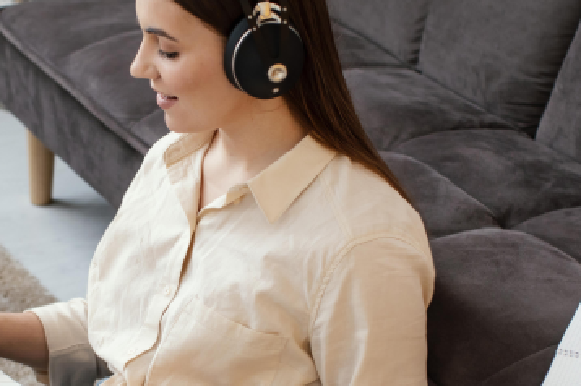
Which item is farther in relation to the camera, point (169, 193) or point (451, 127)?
point (451, 127)

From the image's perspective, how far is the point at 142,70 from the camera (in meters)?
1.25

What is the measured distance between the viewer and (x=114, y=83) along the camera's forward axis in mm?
2242

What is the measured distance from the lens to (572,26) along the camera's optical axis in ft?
7.08

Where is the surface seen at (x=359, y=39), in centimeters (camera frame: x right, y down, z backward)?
(14, -31, -250)

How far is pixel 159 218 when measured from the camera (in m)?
1.41

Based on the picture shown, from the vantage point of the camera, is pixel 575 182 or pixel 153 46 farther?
pixel 575 182

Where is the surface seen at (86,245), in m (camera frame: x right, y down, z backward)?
(-0.43, 0.11, -2.56)

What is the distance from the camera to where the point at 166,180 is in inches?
56.4

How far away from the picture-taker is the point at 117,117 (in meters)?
2.17

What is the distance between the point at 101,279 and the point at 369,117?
803 mm

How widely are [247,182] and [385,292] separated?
195mm

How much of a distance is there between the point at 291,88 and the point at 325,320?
0.24 meters

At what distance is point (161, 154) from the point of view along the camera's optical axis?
4.83ft

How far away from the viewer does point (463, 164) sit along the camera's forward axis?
198cm

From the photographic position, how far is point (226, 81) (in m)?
1.24

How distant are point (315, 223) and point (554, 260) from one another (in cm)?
55

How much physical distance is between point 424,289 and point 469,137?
0.84m

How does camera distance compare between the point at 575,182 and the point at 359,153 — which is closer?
the point at 359,153

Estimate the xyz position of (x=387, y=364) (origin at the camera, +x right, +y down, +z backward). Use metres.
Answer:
(0.10, 0.17, -1.21)

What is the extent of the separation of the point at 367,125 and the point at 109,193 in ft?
1.65
